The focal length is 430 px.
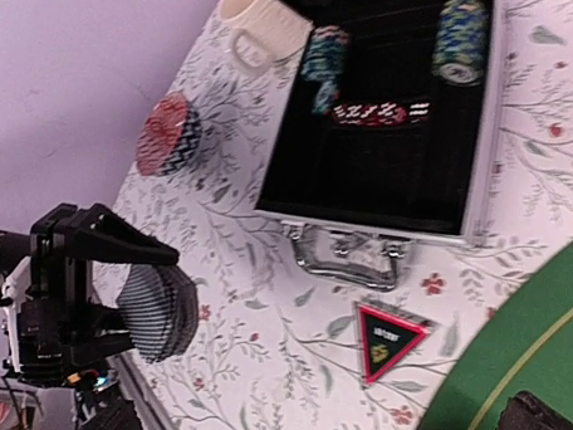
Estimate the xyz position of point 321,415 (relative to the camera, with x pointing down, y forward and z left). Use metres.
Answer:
(0.160, 0.316, -0.026)

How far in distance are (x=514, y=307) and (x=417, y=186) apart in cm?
10.9

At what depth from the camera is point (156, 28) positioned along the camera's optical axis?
696mm

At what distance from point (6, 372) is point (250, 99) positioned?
0.48 metres

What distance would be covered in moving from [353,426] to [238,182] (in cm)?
28.5

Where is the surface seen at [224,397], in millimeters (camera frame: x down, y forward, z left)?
(179, 393, 63)

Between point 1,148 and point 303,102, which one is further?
point 1,148

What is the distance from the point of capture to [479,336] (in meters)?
0.25

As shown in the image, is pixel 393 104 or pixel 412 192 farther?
pixel 393 104

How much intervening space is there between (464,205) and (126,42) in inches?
25.35

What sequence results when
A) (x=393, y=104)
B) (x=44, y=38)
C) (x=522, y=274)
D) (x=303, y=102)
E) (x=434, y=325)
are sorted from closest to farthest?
(x=522, y=274), (x=434, y=325), (x=393, y=104), (x=303, y=102), (x=44, y=38)

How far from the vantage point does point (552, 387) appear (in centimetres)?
20.8

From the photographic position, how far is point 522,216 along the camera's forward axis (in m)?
0.26

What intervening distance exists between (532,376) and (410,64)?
0.27m

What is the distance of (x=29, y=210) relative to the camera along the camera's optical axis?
670mm

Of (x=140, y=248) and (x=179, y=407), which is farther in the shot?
(x=179, y=407)

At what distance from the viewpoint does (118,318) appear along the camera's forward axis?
12.37 inches

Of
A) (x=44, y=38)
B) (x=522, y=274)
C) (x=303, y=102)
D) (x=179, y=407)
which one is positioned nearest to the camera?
(x=522, y=274)

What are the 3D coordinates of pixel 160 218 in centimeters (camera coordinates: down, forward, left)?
(0.5, 57.5, 17.4)

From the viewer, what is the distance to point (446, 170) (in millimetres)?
290

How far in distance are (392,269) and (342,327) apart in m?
0.07

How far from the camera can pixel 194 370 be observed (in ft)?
1.43

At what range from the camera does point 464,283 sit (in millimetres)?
271
